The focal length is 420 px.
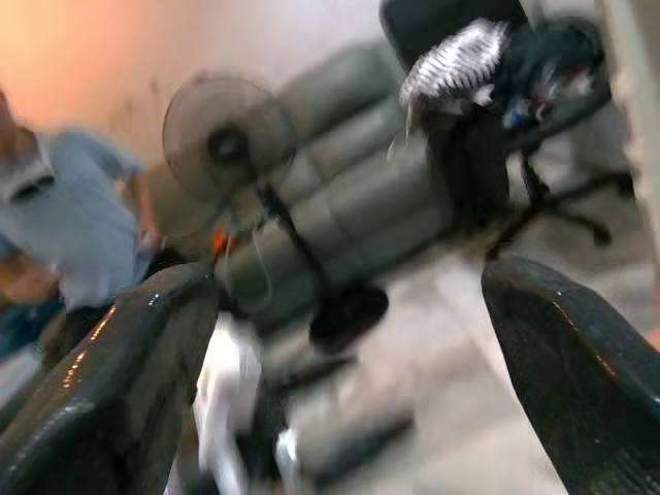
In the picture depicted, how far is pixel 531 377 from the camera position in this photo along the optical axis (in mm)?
81

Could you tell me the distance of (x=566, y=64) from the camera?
994 mm

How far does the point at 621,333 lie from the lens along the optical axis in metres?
0.066

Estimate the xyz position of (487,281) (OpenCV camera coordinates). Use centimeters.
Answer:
(3.7, 0.9, 10.0)

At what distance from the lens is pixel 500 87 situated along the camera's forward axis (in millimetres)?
1070

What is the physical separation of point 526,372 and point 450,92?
3.649 ft

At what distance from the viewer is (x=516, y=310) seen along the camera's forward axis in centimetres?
8.3

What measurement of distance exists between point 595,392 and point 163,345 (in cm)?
7.0

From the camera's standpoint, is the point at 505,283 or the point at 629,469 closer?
the point at 629,469

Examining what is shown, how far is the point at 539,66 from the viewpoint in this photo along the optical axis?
100.5 centimetres

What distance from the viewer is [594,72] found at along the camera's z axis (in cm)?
100.0

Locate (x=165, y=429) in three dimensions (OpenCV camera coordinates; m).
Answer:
(-0.029, 0.032, 0.072)

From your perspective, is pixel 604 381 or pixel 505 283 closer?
pixel 604 381

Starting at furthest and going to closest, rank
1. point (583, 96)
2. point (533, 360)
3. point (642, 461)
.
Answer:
1. point (583, 96)
2. point (533, 360)
3. point (642, 461)

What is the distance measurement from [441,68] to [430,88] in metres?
0.055

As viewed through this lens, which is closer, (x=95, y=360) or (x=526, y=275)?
(x=95, y=360)

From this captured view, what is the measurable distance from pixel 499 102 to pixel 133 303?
117.5 cm

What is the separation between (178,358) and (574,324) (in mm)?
68

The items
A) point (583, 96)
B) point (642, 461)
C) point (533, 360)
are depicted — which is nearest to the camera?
point (642, 461)

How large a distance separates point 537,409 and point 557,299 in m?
0.024

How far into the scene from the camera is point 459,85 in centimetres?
105.8

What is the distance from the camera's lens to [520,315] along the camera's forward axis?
8.1 centimetres

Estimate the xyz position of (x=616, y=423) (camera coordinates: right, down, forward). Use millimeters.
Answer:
(42, 27, 61)
